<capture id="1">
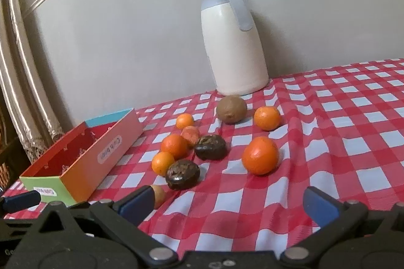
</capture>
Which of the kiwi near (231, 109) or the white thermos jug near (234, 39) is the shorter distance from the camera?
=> kiwi
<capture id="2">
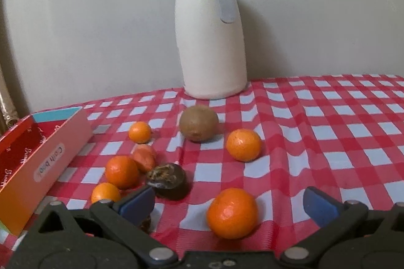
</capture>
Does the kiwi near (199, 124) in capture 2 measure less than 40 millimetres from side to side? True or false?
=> false
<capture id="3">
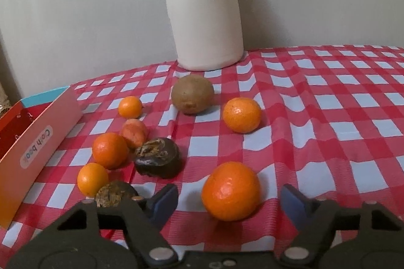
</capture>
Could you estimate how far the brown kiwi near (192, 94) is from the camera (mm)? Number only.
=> 253
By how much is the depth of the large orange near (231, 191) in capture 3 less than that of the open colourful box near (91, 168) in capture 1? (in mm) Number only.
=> 160
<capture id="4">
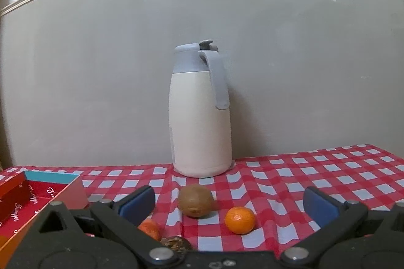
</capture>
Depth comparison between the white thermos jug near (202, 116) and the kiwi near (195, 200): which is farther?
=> white thermos jug
